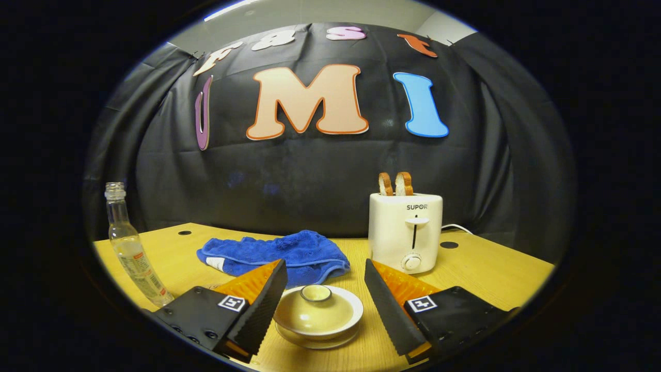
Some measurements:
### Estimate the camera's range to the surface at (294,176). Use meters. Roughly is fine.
Looks like 0.48 m.

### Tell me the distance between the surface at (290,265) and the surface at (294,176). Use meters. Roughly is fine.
Close to 0.30 m.

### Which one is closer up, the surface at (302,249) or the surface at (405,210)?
the surface at (405,210)

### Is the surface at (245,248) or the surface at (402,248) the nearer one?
The surface at (402,248) is nearer the lens.

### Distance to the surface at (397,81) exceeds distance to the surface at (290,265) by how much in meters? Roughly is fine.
I'd say 0.16 m.

